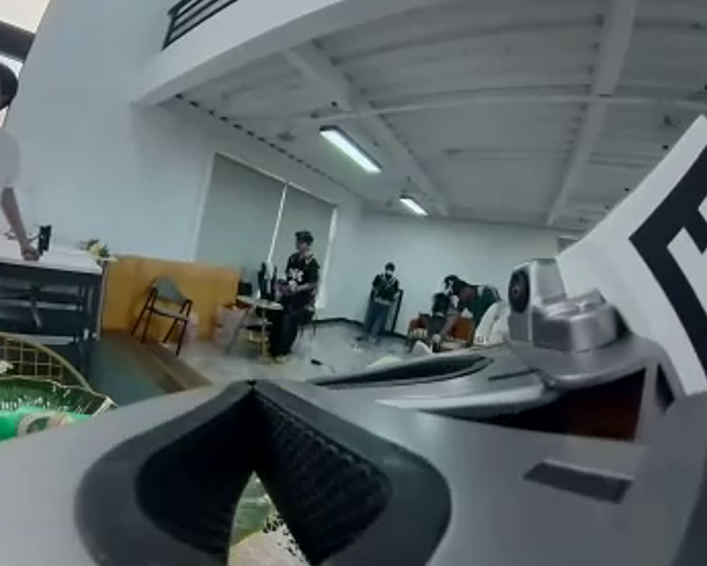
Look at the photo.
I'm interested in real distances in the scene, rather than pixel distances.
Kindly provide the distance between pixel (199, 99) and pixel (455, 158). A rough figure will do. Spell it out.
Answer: Three hundred twenty centimetres
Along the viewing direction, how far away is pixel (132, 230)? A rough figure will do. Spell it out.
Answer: Two hundred sixty-five centimetres
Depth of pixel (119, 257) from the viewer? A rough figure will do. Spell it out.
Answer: Two hundred fifty-three centimetres
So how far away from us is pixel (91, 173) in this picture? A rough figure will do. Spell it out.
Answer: Two hundred ten centimetres
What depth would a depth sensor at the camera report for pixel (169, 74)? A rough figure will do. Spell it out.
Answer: One hundred ninety-five centimetres
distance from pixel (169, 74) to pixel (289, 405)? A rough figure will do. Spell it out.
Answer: Two hundred ninety-nine centimetres
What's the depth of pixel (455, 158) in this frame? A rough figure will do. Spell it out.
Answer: Three hundred eighty centimetres
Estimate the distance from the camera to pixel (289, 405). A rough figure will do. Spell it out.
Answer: Nine centimetres
